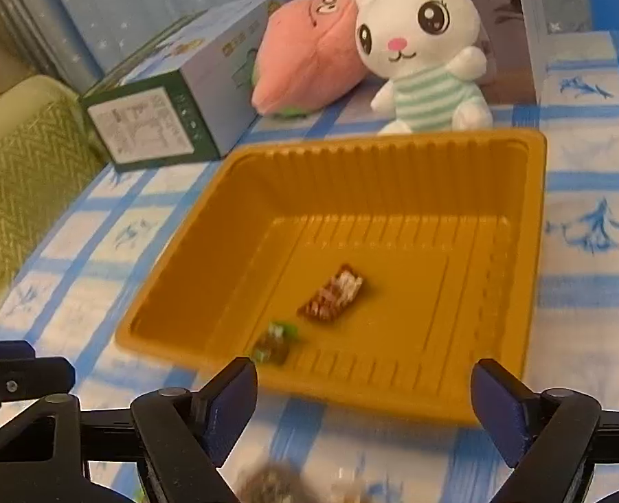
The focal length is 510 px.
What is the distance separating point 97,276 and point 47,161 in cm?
88.0

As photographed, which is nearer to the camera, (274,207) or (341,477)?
(341,477)

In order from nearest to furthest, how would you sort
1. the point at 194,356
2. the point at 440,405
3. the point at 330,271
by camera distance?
the point at 440,405 < the point at 194,356 < the point at 330,271

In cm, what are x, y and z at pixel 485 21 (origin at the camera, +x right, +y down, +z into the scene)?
(16.2, -21.8, 43.0)

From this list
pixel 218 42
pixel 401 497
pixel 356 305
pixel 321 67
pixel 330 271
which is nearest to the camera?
pixel 401 497

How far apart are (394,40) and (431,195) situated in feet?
0.470

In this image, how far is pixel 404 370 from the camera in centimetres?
31.8

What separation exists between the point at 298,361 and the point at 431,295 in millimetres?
104

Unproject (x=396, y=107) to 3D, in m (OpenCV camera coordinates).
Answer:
(0.079, -0.134, 0.460)

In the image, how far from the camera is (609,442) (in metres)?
0.074

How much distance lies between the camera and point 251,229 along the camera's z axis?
0.454m

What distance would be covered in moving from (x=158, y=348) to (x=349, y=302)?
0.141 meters

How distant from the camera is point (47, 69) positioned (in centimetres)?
141.6

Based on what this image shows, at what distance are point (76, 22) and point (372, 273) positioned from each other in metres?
1.301

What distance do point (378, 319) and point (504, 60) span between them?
288 mm

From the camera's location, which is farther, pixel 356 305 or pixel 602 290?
pixel 356 305

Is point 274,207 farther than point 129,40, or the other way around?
point 129,40

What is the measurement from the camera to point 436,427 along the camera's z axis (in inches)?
11.20

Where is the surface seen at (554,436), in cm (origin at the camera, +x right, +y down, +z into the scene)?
(3.9, 3.0, 7.3)

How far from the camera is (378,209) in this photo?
419 millimetres

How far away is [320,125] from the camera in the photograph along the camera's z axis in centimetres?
59.3

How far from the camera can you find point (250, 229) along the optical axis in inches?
17.88

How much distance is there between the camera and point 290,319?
38.6cm
